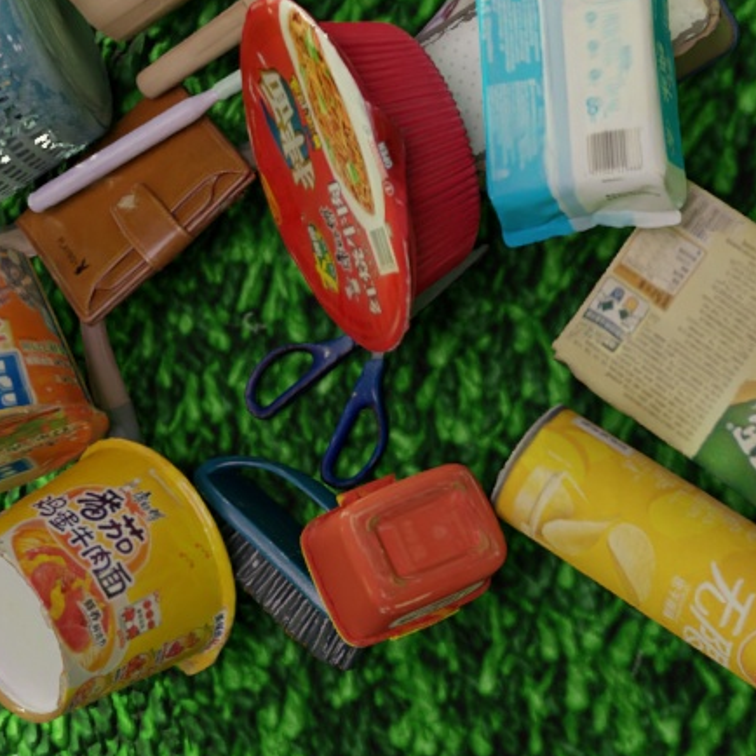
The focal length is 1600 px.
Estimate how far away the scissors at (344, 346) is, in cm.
90.0
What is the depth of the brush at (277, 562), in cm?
88.8
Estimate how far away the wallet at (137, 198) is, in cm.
92.9
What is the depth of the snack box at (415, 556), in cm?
82.5
